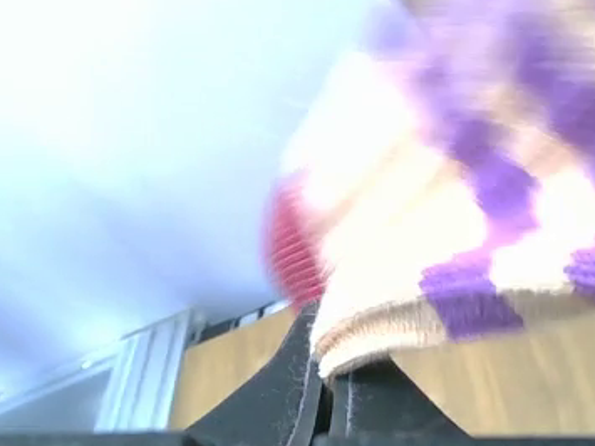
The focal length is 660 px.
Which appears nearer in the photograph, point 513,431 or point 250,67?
point 513,431

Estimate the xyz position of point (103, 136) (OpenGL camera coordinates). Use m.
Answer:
(-0.170, 0.076, -0.599)

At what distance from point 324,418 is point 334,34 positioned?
0.481 metres

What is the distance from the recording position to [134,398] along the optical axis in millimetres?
662

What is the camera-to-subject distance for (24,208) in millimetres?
651

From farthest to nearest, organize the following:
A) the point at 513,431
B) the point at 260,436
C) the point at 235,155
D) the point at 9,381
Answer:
the point at 9,381, the point at 235,155, the point at 513,431, the point at 260,436

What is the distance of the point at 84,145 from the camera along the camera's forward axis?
605 mm

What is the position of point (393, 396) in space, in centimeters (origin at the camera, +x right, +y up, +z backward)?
(1.3, -2.4, -8.9)

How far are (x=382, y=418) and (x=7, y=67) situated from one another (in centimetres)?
56.1

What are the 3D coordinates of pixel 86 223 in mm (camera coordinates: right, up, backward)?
(-202, -1, -659)

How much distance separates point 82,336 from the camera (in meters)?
0.756

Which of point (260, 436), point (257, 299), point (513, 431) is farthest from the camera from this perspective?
point (257, 299)

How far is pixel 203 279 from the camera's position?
70.0 centimetres

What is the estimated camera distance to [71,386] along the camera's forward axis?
0.743 metres

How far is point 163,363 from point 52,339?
160 mm

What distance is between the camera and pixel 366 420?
0.081m

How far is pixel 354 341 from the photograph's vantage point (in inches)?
4.07

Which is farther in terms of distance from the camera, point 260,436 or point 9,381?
point 9,381

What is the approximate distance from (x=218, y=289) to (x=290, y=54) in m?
0.276

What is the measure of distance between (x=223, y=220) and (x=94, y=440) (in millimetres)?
620

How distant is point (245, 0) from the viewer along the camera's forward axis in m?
0.519

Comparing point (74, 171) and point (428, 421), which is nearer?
point (428, 421)
